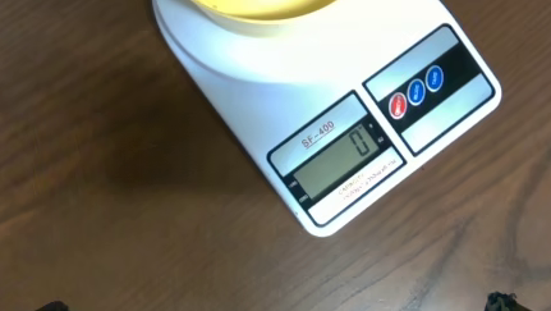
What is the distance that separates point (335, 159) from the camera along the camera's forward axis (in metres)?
0.249

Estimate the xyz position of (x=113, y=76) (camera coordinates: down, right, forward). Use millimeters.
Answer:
(-52, -107, 278)

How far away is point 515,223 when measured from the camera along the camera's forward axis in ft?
0.849

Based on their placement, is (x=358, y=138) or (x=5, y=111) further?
(x=5, y=111)

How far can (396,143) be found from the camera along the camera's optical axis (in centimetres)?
25.2

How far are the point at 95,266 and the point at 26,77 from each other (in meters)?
0.134

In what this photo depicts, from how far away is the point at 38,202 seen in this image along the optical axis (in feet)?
0.868

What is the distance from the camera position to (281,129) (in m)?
0.248

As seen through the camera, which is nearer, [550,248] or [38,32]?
[550,248]

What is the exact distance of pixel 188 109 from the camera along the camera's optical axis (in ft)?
0.898

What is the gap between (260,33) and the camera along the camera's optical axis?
22.5 centimetres

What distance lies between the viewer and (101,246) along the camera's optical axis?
25.9 cm

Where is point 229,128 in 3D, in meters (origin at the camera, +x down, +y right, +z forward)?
(-0.016, -0.028, 0.252)

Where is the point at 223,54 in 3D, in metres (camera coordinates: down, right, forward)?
(-0.058, -0.030, 0.243)

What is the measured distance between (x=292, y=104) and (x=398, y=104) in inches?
2.55

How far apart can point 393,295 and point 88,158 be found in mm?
212

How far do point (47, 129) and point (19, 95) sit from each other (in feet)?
0.101

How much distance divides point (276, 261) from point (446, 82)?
15.2cm

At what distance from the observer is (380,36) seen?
0.839 ft

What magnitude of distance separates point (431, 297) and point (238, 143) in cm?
15.5

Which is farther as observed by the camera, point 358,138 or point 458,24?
point 458,24
